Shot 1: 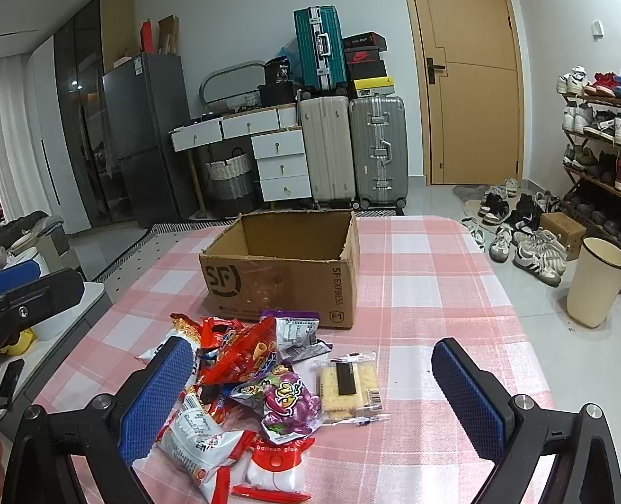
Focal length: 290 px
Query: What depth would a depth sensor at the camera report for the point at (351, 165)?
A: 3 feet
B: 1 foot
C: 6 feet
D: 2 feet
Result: C
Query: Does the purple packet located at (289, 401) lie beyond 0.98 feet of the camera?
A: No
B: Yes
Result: A
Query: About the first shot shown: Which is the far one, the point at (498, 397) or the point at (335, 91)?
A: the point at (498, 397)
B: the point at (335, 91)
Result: B
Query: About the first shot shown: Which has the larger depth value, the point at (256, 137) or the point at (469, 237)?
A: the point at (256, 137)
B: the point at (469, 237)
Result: A
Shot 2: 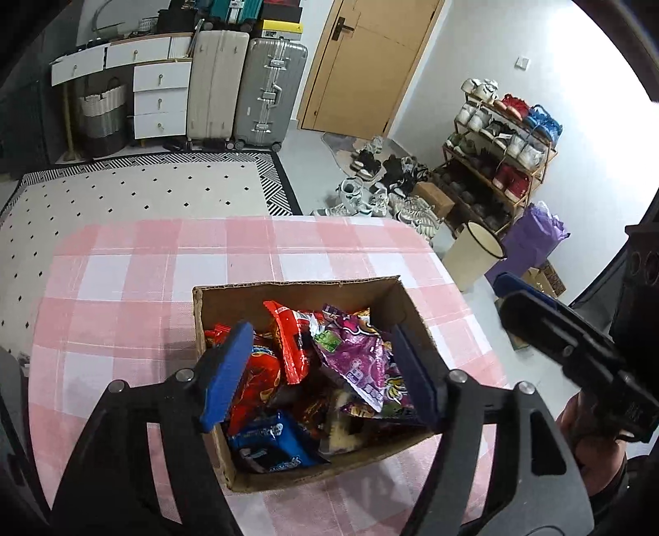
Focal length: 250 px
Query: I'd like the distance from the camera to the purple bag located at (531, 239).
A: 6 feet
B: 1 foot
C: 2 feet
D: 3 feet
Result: D
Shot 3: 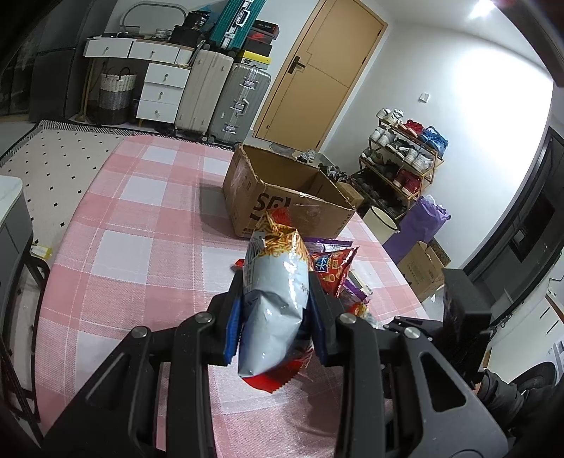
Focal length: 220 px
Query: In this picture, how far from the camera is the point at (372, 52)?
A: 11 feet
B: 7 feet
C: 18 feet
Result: B
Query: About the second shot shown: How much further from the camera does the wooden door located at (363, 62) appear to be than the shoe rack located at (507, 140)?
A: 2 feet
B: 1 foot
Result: A
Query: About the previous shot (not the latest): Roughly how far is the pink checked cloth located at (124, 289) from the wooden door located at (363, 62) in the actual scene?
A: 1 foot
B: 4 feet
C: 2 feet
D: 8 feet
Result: D
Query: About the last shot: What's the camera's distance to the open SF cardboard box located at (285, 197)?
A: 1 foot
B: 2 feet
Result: A
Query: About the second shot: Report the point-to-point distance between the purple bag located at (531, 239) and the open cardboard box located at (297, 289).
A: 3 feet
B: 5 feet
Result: B
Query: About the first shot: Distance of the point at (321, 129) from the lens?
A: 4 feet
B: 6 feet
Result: B
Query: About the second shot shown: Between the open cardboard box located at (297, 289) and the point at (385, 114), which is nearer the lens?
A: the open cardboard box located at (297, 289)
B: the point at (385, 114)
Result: A
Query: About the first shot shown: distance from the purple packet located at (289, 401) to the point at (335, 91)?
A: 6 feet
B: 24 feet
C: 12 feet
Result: A
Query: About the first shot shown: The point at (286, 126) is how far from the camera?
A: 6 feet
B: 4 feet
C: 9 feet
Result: A
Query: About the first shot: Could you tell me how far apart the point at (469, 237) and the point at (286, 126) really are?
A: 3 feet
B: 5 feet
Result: B
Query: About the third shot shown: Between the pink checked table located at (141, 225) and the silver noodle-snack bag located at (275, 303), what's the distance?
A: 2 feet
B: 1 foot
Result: B
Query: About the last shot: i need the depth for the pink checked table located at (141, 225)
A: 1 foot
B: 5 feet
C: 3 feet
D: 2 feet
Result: A
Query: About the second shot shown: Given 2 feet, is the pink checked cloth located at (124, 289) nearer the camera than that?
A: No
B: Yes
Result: B
